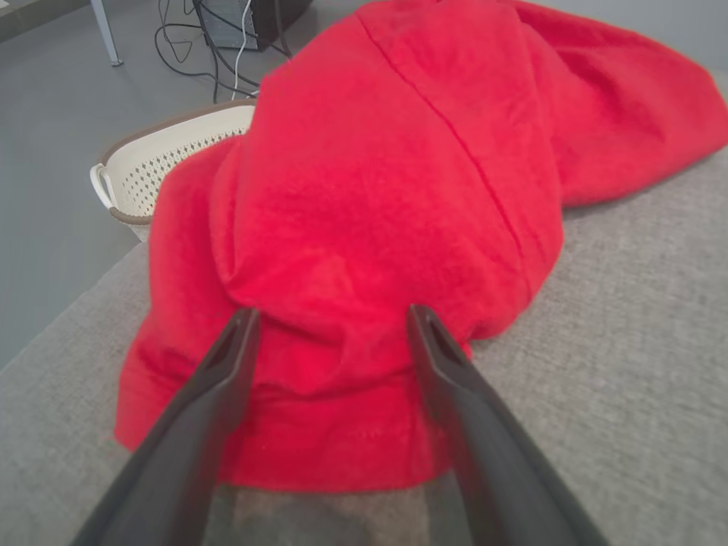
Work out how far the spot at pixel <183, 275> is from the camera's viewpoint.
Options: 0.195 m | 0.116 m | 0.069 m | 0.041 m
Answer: 0.116 m
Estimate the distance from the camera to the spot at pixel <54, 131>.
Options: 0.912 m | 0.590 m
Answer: 0.912 m
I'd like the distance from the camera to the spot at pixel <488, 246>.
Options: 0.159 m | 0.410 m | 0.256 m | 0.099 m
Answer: 0.099 m
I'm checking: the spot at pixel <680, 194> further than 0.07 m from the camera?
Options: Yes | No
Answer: Yes
